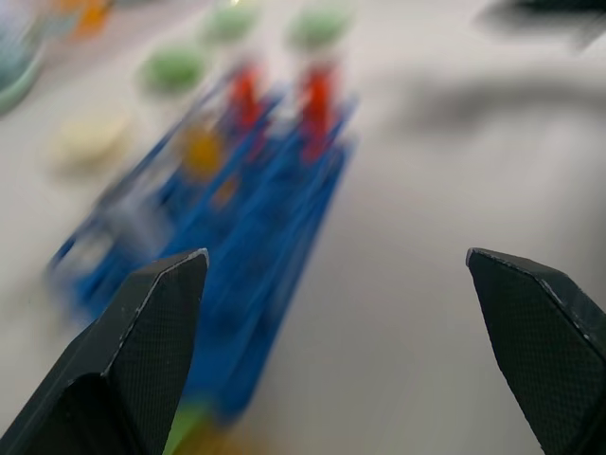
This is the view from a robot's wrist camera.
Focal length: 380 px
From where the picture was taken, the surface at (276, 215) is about 23.3 centimeters away.
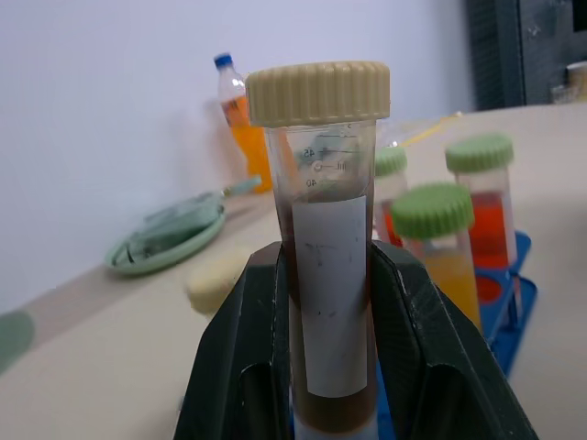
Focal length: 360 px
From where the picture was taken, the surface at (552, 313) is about 22.6 centimeters away.
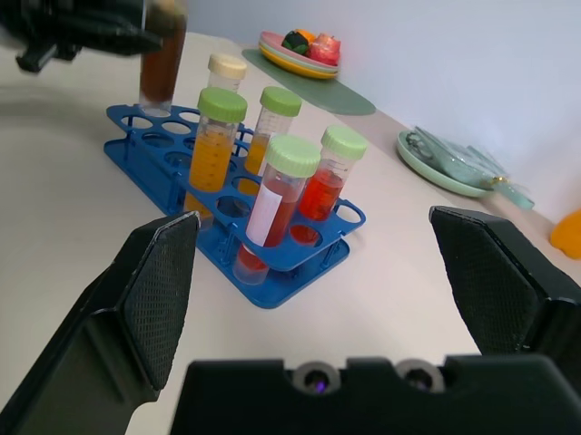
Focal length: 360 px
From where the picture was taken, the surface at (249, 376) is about 4.6 centimeters away.
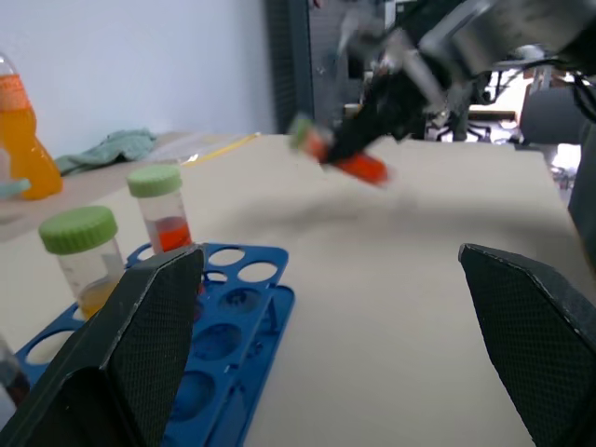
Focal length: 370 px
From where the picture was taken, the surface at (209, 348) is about 19.7 centimeters away.
